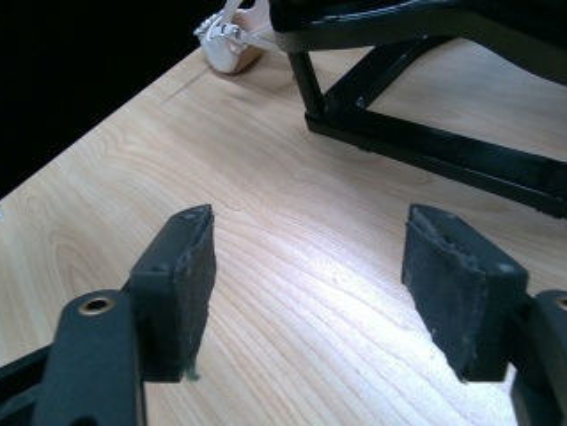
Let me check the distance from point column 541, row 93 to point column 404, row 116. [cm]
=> Approx. 9.2 cm.
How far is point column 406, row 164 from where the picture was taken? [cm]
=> Approx. 27.2 cm.
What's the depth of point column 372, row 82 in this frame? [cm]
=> Approx. 32.7 cm.
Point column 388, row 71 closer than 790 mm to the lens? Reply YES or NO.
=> YES.
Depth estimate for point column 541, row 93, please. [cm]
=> Approx. 26.9 cm.
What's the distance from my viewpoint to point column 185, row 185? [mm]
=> Approx. 348 mm.
